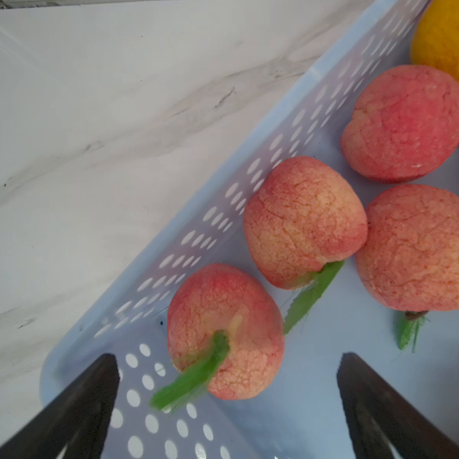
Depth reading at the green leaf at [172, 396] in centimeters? about 11.5cm
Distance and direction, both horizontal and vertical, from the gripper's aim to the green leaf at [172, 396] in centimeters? left 2.5cm and down 2.9cm
